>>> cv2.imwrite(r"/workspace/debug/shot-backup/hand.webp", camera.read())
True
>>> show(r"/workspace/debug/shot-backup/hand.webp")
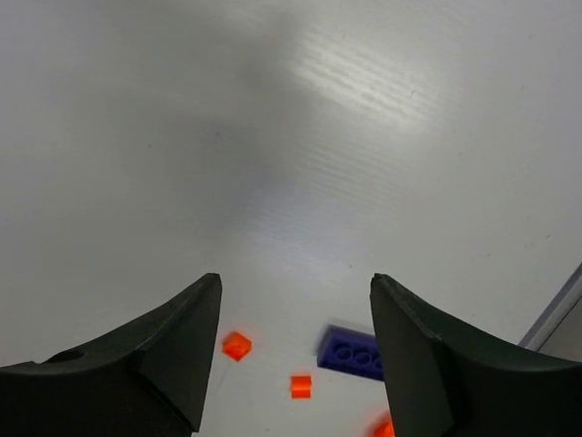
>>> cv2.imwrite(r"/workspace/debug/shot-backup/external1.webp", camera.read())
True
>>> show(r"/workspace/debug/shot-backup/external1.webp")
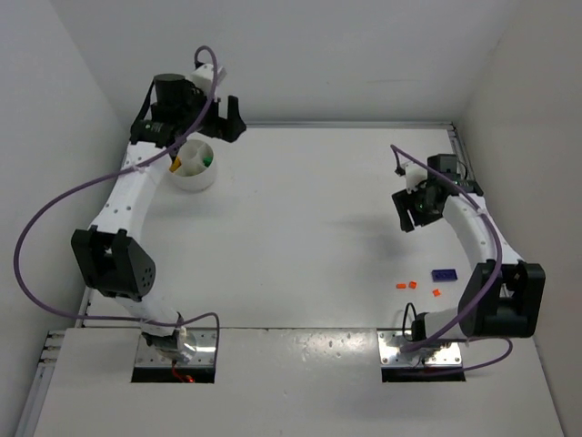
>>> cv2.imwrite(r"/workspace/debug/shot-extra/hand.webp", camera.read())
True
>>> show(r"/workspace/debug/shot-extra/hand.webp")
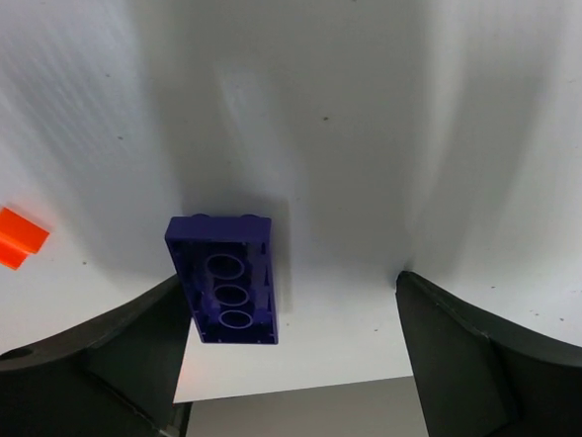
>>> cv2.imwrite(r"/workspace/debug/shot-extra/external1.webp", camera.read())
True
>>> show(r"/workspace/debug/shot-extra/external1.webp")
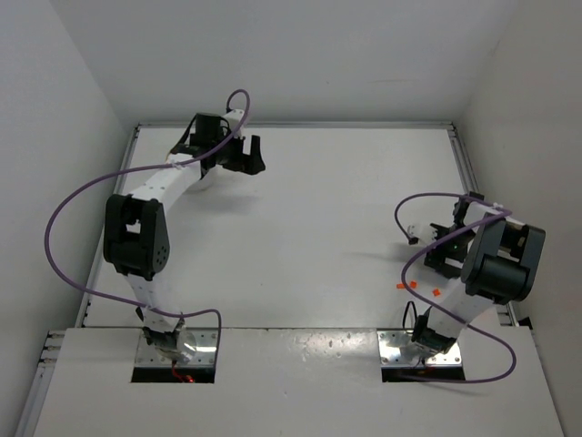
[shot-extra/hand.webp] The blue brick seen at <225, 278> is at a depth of 5.1 in.
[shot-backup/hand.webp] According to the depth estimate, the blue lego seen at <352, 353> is 11.4 in from the camera.
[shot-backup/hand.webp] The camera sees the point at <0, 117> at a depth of 8.8 in.
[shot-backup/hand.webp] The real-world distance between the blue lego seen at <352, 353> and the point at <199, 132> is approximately 7.5 in.
